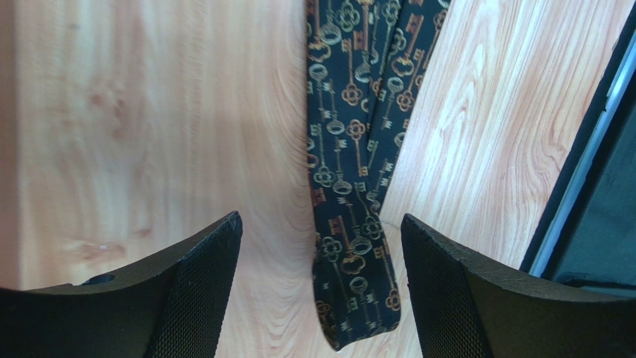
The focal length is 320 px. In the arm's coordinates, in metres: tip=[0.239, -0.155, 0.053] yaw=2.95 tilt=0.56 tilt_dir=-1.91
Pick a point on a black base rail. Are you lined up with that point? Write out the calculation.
Black base rail: pixel (597, 186)
Where the gripper would land: (315, 192)
Offset right in the image ≈ 0.194 m
Offset up in the image ≈ -0.006 m
Image right, in the arm's axes = (cos(yaw), sin(yaw)) = (cos(2.95), sin(2.95)) = (-0.982, 0.190)
Image up, in the arm's axes = (-sin(yaw), cos(yaw)) = (-0.190, -0.982)
Move = offset right × image right + offset up × image up = 0.194 × (-0.982, 0.190) + (-0.006) × (-0.190, -0.982) = (-0.189, 0.043) m
New position = tip + move = (0.239, -0.155) + (-0.189, 0.043) = (0.050, -0.112) m
Length of the move = √((-0.189)² + 0.043²) = 0.194 m
Lined up (within 0.02 m)? 0.194 ≥ 0.02, so no
